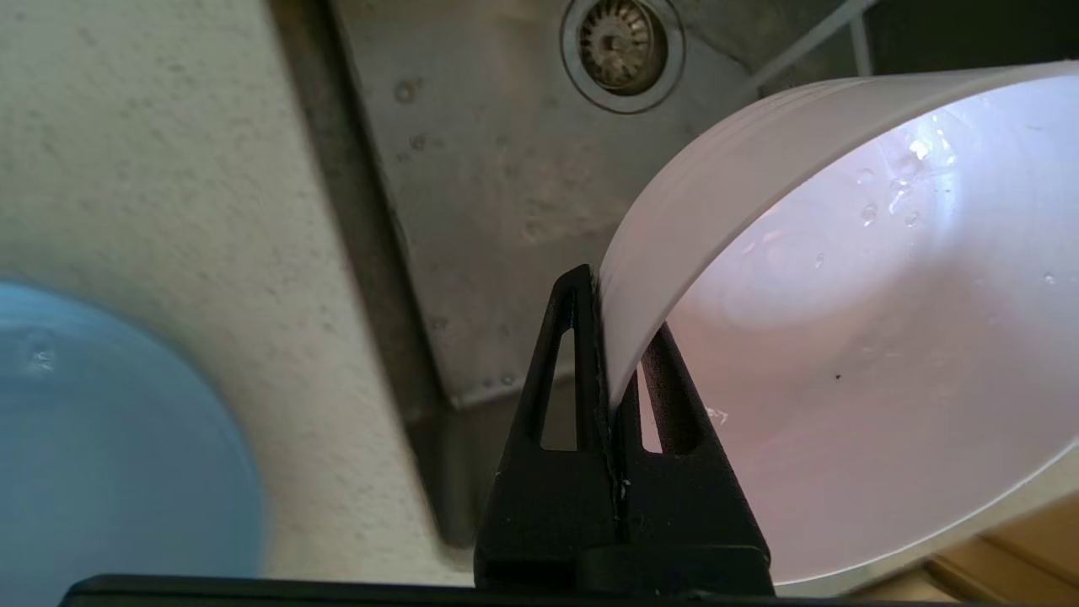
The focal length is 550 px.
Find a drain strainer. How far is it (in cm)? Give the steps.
Location: (624, 45)
Opposite edges: (563, 56), (683, 56)
Apparent size = 683 - 563 = 120 px
Actual size ≈ 11.2 cm
Distance from the camera = focal length × actual size / apparent size = 550 × 11.2 / 120 = 51.3 cm
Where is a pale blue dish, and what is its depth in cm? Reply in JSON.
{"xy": [132, 490], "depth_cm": 22.3}
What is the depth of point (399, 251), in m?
0.450
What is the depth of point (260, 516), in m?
0.234
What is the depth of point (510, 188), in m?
0.475
